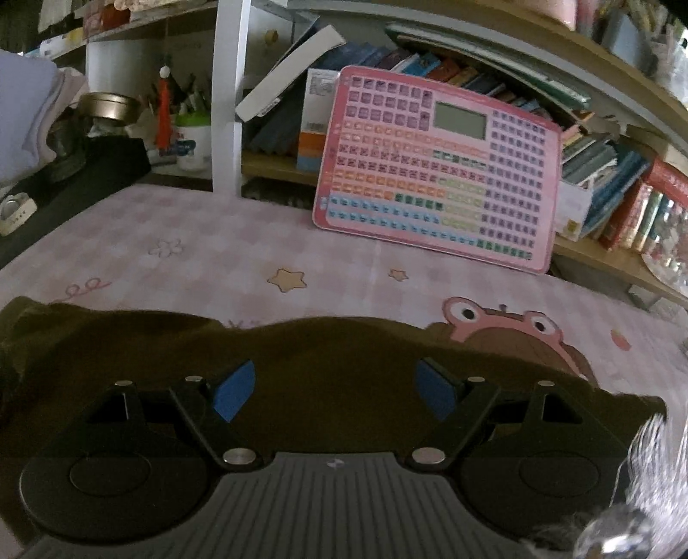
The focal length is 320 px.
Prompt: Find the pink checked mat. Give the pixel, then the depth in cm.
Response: x=215, y=250, 31.8 centimetres

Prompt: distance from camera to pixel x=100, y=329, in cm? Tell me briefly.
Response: Somewhere near 16.1 centimetres.

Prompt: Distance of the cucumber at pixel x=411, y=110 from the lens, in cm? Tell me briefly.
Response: I don't see the cucumber anywhere in the frame.

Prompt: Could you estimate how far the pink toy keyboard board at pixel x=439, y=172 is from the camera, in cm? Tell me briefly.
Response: Approximately 35.0 centimetres.

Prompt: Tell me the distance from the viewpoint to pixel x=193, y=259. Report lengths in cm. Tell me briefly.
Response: Pixel x=193, y=259 sits about 29.8 centimetres away.

